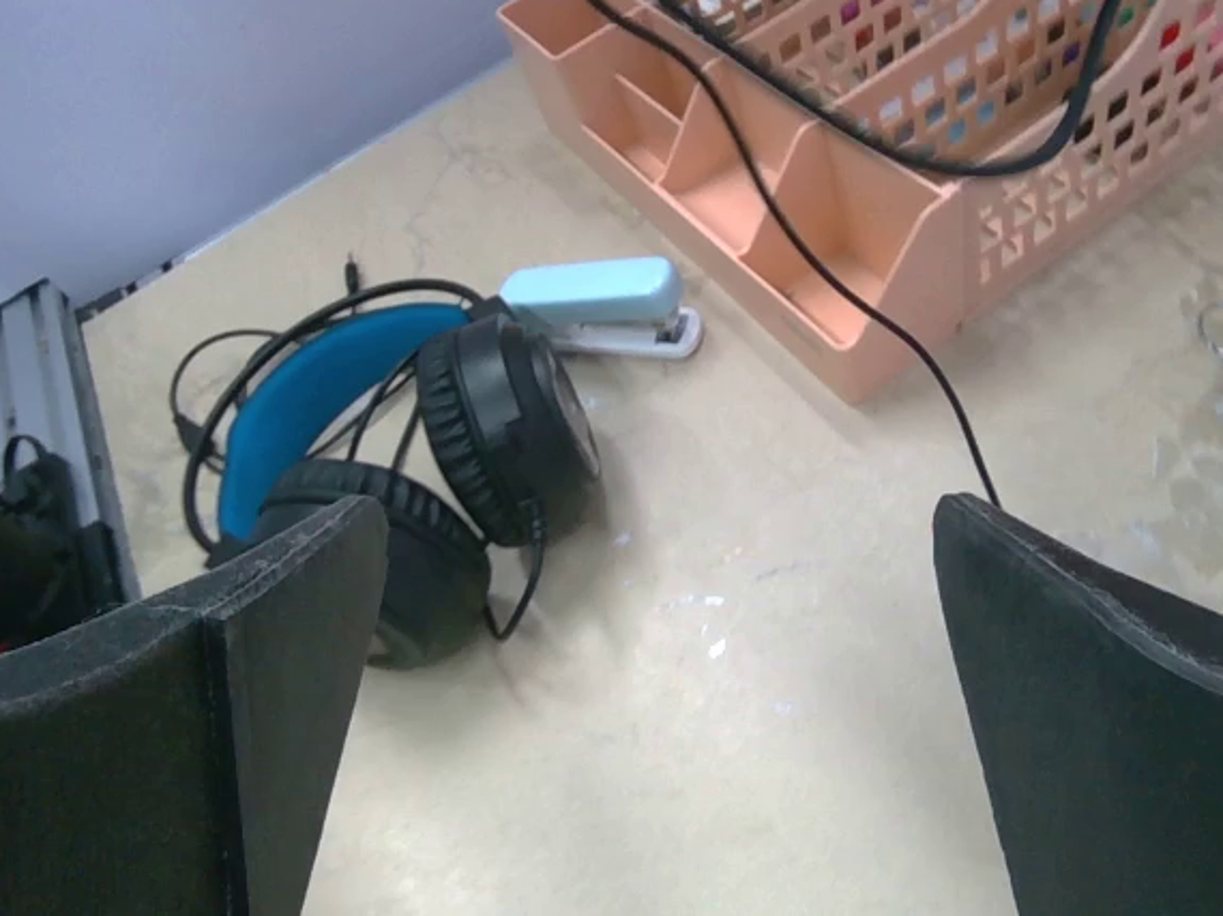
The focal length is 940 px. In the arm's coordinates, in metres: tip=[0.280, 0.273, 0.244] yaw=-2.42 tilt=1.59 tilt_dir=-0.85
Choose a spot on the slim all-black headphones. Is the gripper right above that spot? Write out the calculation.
Slim all-black headphones: at (501, 417)
Spot straight below the gripper: (840, 874)
Error right in the image ≈ -0.103 m
Error up in the image ≈ 0.152 m
Image right, in the arm's axes = (cos(yaw), sin(yaw)) = (cos(-2.42), sin(-2.42)) = (-0.751, -0.661)
Image up, in the arm's axes = (-sin(yaw), cos(yaw)) = (0.661, -0.751)
Move = error right · image right + error up · image up = -0.103 · (-0.751, -0.661) + 0.152 · (0.661, -0.751) = (0.178, -0.046) m
New position = tip + move = (0.280, 0.273) + (0.178, -0.046) = (0.458, 0.227) m
Length of the move = √(0.178² + (-0.046)²) = 0.184 m
Lined up (within 0.02 m)? 0.184 ≥ 0.02, so no
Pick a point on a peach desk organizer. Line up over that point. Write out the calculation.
Peach desk organizer: at (932, 46)
Spot straight below the gripper: (840, 874)
Error right in the image ≈ 0.096 m
Error up in the image ≈ 0.330 m
Image right, in the arm's axes = (cos(yaw), sin(yaw)) = (cos(-2.42), sin(-2.42)) = (-0.751, -0.661)
Image up, in the arm's axes = (-sin(yaw), cos(yaw)) = (0.661, -0.751)
Move = error right · image right + error up · image up = 0.096 · (-0.751, -0.661) + 0.330 · (0.661, -0.751) = (0.146, -0.311) m
New position = tip + move = (0.280, 0.273) + (0.146, -0.311) = (0.426, -0.038) m
Length of the move = √(0.146² + (-0.311)²) = 0.344 m
Lined up to begin with (within 0.02 m)? 0.344 ≥ 0.02, so no
